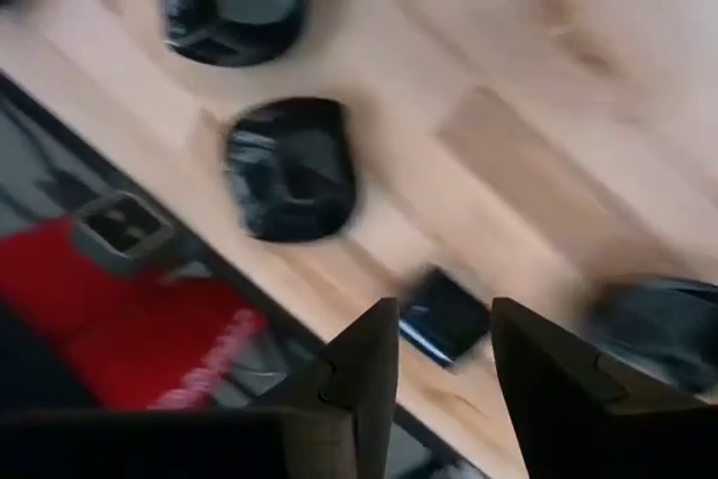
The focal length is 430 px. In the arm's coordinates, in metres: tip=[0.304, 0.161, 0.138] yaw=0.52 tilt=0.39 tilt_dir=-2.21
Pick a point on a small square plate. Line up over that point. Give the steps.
Small square plate: at (442, 316)
Where the gripper would land: (526, 151)
Offset right in the image ≈ -0.038 m
Offset up in the image ≈ -0.112 m
Image right, in the arm's axes = (cos(yaw), sin(yaw)) = (cos(0.52), sin(0.52)) = (0.868, 0.497)
Image up, in the arm's axes = (-sin(yaw), cos(yaw)) = (-0.497, 0.868)
Move = offset right · image right + offset up · image up = -0.038 · (0.868, 0.497) + (-0.112) · (-0.497, 0.868) = (0.023, -0.116) m
Target = tip + move = (0.304, 0.161) + (0.023, -0.116) = (0.327, 0.045) m
Length of the move = √(0.023² + (-0.116)²) = 0.118 m
Already lined up (within 0.02 m)? 0.118 ≥ 0.02, so no
